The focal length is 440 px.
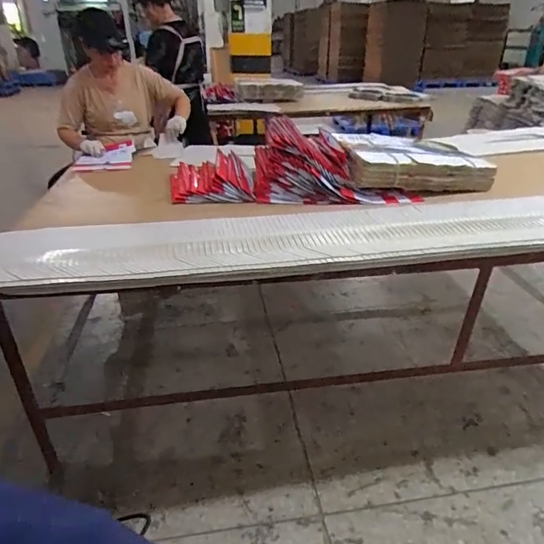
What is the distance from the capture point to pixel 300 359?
1.949 meters

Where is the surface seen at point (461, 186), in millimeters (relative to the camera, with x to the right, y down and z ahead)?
(693, -313, 1597)

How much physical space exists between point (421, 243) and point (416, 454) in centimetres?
75.5

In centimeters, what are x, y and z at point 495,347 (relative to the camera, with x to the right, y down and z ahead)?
(103.2, 34.7, 202.3)

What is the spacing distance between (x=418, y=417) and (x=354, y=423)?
0.797 ft

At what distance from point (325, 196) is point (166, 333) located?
106.2cm

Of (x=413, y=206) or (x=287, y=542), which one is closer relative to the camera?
(x=287, y=542)

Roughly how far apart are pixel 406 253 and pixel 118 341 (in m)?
1.523

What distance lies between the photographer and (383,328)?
211.8 cm

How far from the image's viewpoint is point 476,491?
4.488 feet

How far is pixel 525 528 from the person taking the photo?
1260 mm

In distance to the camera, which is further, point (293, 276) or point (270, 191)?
point (270, 191)

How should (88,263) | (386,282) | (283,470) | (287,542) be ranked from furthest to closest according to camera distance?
(386,282) → (283,470) → (287,542) → (88,263)

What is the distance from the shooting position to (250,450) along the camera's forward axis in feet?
4.922

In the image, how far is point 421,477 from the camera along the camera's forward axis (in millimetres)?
1403

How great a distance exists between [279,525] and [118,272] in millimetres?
849

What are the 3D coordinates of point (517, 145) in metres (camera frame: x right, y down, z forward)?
(1.356, -0.699, 2.419)

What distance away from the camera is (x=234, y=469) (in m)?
1.452

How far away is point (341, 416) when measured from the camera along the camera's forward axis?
1.614 m

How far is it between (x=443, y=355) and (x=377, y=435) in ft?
1.872

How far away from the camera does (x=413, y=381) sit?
5.844 ft

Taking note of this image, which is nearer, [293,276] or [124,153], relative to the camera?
[293,276]

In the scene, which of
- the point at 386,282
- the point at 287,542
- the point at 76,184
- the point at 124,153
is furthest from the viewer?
the point at 386,282
